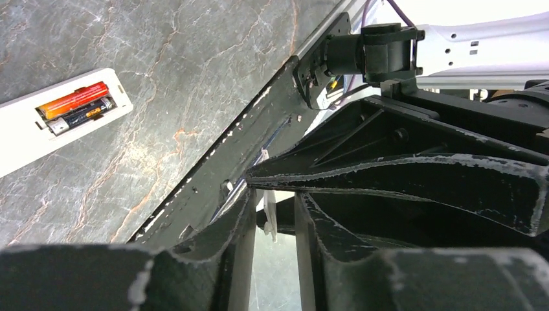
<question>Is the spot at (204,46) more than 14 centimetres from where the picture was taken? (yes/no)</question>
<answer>yes</answer>
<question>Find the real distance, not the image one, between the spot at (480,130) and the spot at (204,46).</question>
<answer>26.0 centimetres</answer>
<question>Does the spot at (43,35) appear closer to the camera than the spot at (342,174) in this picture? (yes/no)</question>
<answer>no</answer>
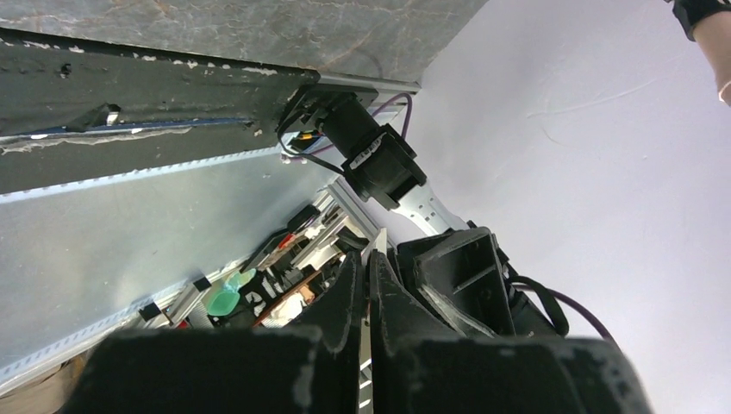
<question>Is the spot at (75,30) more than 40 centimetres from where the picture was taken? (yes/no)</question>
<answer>no</answer>
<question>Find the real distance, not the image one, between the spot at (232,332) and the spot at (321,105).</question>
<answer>44.1 centimetres</answer>
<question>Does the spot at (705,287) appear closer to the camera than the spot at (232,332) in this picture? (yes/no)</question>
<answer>no</answer>
